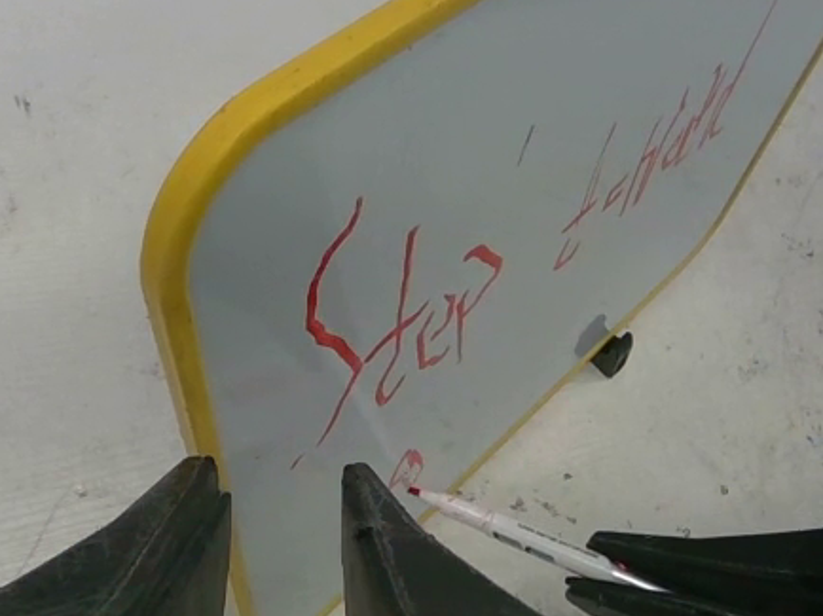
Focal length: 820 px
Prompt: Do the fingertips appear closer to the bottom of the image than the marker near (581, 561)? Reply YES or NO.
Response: NO

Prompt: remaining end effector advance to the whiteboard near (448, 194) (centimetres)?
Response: 6.2 centimetres

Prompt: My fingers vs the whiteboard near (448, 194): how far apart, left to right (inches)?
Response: right 1.4 inches

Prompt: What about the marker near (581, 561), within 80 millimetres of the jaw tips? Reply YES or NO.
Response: NO

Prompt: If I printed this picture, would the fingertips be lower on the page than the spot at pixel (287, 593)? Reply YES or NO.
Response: NO

